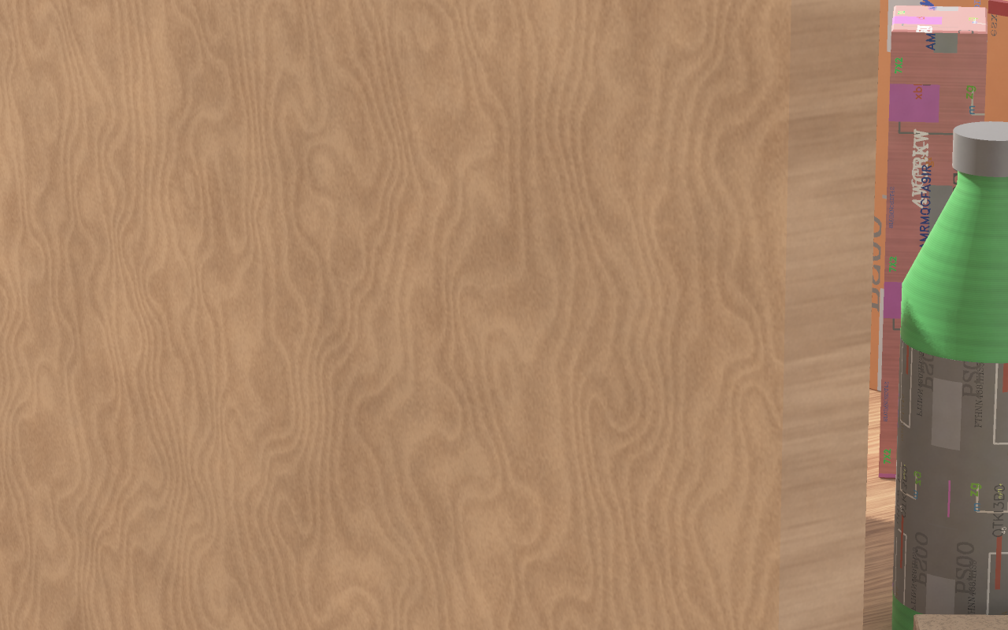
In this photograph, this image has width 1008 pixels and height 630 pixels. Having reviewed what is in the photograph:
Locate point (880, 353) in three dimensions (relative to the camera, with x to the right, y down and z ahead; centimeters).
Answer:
(16.9, 1.7, 154.1)

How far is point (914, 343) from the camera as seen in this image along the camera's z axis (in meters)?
1.222

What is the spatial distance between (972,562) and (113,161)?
443mm

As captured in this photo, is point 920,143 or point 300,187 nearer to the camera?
point 300,187

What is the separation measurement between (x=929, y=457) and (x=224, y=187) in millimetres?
449

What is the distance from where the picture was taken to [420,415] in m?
0.771

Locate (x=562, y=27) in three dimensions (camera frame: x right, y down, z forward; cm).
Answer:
(1.2, -5.8, 69.3)

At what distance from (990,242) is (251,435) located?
0.428 metres

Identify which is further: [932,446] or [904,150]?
[904,150]

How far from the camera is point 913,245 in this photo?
1.402m

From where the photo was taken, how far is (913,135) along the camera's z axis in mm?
1390

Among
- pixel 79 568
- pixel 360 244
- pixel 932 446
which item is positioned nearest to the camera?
pixel 360 244

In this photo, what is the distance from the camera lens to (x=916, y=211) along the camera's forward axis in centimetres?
139.8

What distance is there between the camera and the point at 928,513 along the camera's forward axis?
1230 mm

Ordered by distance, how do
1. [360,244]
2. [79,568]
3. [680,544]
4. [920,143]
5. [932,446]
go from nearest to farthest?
[680,544]
[360,244]
[79,568]
[932,446]
[920,143]

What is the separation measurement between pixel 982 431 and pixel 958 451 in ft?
0.038

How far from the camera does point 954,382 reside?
1.211 m

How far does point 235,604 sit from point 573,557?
0.570ft

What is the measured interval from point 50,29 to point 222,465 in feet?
0.446

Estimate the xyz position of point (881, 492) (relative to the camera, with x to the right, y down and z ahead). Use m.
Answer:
(0.155, 0.073, 1.415)

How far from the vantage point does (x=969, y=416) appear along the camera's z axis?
1212 mm

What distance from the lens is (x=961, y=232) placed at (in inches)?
47.62
